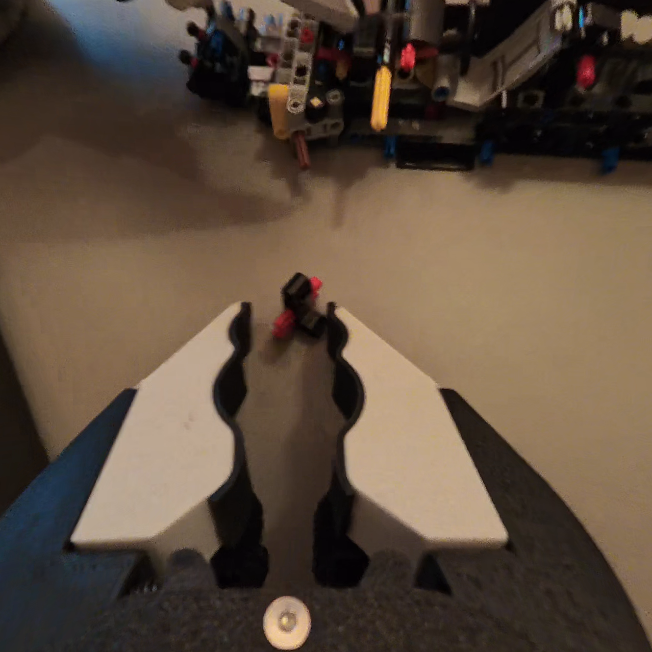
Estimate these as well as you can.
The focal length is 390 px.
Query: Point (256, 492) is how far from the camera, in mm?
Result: 136 millimetres
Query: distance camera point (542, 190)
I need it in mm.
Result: 176 millimetres
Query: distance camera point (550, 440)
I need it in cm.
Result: 14.2 centimetres
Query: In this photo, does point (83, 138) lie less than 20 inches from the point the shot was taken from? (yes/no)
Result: Yes
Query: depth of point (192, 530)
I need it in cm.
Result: 6.3 centimetres
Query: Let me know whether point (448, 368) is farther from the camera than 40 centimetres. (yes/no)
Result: No
